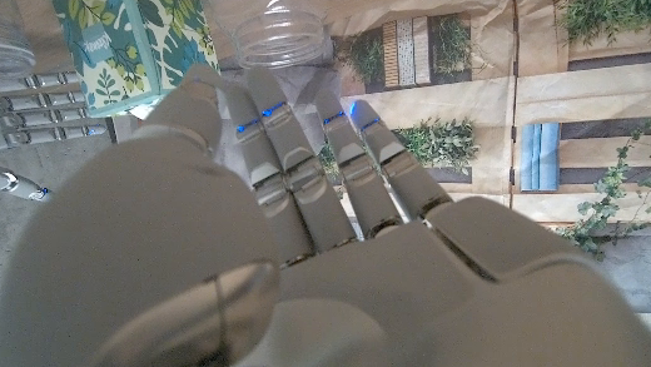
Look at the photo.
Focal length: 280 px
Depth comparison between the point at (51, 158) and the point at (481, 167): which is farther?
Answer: The point at (51, 158).
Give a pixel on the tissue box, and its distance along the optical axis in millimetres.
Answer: (129, 28), 288mm
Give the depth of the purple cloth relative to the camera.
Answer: Purple cloth not visible.
